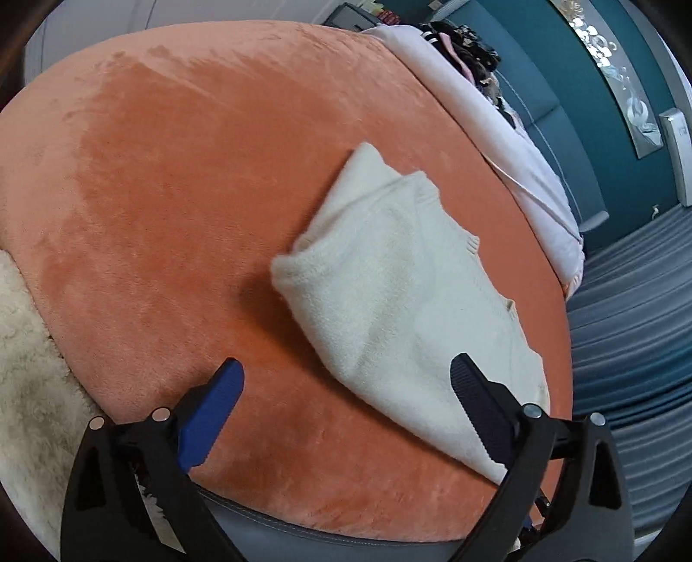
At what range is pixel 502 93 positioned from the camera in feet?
3.597

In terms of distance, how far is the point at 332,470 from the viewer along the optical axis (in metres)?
0.138

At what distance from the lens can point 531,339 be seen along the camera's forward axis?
48.6 cm

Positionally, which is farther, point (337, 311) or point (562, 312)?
point (562, 312)

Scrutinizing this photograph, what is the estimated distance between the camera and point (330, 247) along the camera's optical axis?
0.152 m

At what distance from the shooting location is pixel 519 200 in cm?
87.1

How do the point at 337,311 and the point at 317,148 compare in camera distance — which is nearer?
the point at 337,311

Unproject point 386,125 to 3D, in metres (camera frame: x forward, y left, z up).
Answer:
(0.344, -0.061, 0.231)

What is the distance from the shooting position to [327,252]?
0.149 metres

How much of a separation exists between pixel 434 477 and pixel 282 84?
16.88 inches

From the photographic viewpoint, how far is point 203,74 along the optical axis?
16.4 centimetres

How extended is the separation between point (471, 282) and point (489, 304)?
50mm

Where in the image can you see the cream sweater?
(402, 294)

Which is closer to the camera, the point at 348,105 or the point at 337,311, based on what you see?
the point at 337,311

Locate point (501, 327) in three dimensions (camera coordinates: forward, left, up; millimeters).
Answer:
(318, -214, -65)

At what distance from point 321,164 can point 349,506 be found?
0.904 ft

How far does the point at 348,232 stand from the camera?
6.63 inches

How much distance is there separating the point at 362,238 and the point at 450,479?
9.87 inches
